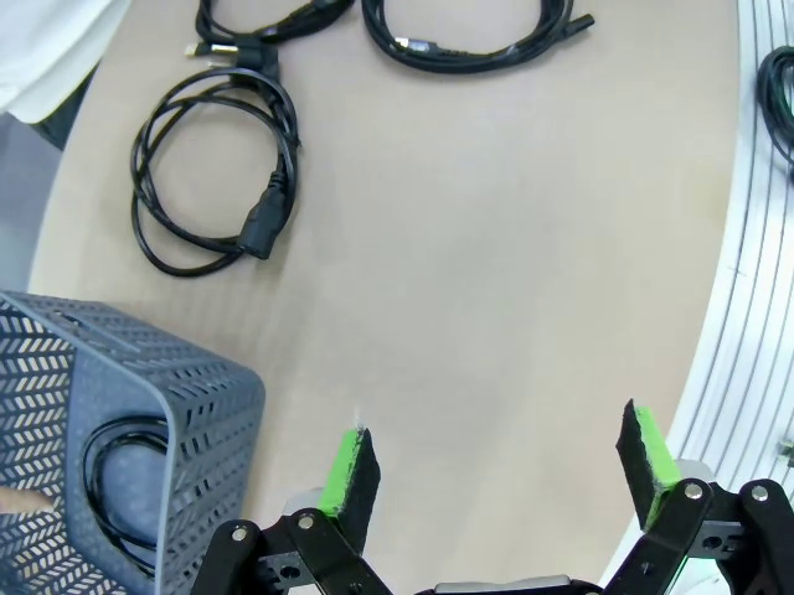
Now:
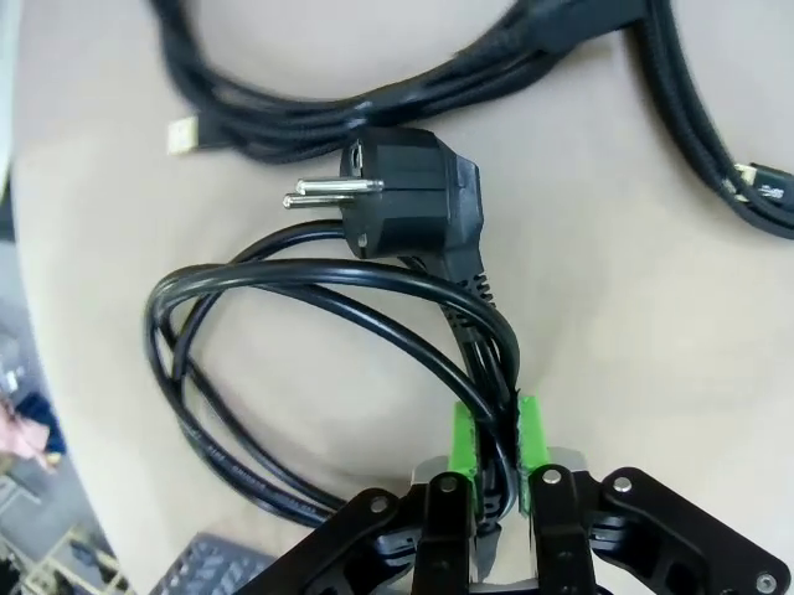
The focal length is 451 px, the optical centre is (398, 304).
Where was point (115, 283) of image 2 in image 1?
[131, 116]
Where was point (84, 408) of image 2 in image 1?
[70, 201]
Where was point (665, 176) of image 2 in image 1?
[374, 58]
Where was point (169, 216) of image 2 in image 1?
[171, 83]
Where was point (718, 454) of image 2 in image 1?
[427, 212]
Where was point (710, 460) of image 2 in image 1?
[421, 216]
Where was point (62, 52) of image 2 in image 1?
[150, 16]
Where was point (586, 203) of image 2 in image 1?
[336, 70]
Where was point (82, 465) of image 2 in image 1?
[41, 256]
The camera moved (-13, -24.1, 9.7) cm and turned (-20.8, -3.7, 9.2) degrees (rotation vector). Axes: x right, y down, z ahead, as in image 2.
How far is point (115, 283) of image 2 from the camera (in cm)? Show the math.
Same point in image 1: (131, 116)
Lens distortion: too large to triangulate
Depth by eye ≈ 18.7 cm
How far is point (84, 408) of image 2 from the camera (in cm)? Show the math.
Same point in image 1: (70, 201)
Lens distortion: too large to triangulate
Depth by eye ≈ 23.0 cm
